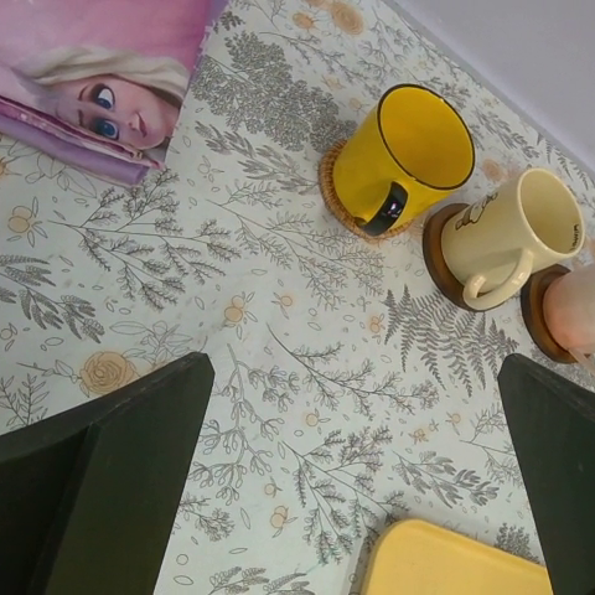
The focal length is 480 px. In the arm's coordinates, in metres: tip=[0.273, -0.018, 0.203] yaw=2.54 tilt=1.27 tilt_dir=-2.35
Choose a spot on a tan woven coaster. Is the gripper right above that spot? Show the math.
Tan woven coaster: at (334, 205)
Where the gripper would land: (206, 423)
Gap right in the image ≈ 0.082 m
Gap up in the image ≈ 0.183 m
Image right, in the arm's axes = (cos(yaw), sin(yaw)) = (cos(2.54), sin(2.54)) = (-0.824, 0.566)
Image up, in the arm's axes = (-sin(yaw), cos(yaw)) = (-0.566, -0.824)
Move = gap right * image right + gap up * image up = 0.082 * (-0.824, 0.566) + 0.183 * (-0.566, -0.824) = (-0.171, -0.104) m
Goal = tip + move = (0.273, -0.018) + (-0.171, -0.104) = (0.102, -0.122) m
Distance to move = sqrt((-0.171)^2 + (-0.104)^2) = 0.200 m
Lined up (within 0.02 m)? 0.200 >= 0.02, so no
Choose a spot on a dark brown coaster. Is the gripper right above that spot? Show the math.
Dark brown coaster: at (532, 294)
Where the gripper would land: (206, 423)
Gap right in the image ≈ 0.307 m
Gap up in the image ≈ 0.145 m
Image right, in the arm's axes = (cos(yaw), sin(yaw)) = (cos(2.54), sin(2.54)) = (-0.824, 0.566)
Image up, in the arm's axes = (-sin(yaw), cos(yaw)) = (-0.566, -0.824)
Move = gap right * image right + gap up * image up = 0.307 * (-0.824, 0.566) + 0.145 * (-0.566, -0.824) = (-0.335, 0.054) m
Goal = tip + move = (0.273, -0.018) + (-0.335, 0.054) = (-0.062, 0.036) m
Distance to move = sqrt((-0.335)^2 + 0.054^2) = 0.339 m
Lined up (within 0.02 m)? 0.339 >= 0.02, so no
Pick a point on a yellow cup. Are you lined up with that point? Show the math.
Yellow cup: at (410, 154)
Where the gripper would land: (206, 423)
Gap right in the image ≈ 0.141 m
Gap up in the image ≈ 0.236 m
Image right, in the arm's axes = (cos(yaw), sin(yaw)) = (cos(2.54), sin(2.54)) = (-0.824, 0.566)
Image up, in the arm's axes = (-sin(yaw), cos(yaw)) = (-0.566, -0.824)
Move = gap right * image right + gap up * image up = 0.141 * (-0.824, 0.566) + 0.236 * (-0.566, -0.824) = (-0.250, -0.115) m
Goal = tip + move = (0.273, -0.018) + (-0.250, -0.115) = (0.023, -0.133) m
Distance to move = sqrt((-0.250)^2 + (-0.115)^2) = 0.275 m
Lined up (within 0.02 m)? 0.275 >= 0.02, so no
